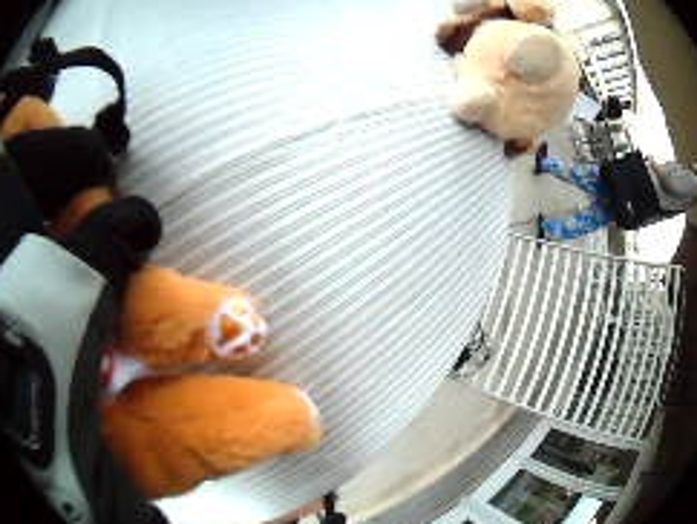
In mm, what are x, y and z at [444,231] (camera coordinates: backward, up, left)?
(-89, 13, -42)

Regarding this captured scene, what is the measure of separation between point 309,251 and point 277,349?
0.103 ft

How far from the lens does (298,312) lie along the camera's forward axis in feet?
0.207

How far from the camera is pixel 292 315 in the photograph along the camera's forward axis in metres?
0.063

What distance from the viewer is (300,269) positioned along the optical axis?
0.209 ft

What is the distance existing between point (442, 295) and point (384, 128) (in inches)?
2.84

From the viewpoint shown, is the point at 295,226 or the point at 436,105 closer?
the point at 295,226

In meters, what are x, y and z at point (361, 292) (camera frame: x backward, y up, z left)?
(-0.073, -0.010, -0.004)

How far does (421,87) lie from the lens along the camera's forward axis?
8.5 cm

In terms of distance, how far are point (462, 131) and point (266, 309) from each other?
0.123 m

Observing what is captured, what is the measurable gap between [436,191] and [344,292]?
5.8cm

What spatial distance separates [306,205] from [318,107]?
0.035 meters

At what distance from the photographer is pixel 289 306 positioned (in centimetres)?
6.3

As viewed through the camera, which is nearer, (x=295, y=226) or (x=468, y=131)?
(x=295, y=226)

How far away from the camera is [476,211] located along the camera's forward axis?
0.326ft

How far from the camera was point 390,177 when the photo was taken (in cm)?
7.7

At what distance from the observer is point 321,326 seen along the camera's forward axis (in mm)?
67

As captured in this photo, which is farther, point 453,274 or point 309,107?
point 453,274

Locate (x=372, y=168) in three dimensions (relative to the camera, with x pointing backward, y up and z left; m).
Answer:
(-0.073, 0.033, -0.009)

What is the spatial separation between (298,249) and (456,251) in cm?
7.0

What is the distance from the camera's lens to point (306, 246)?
0.064 metres
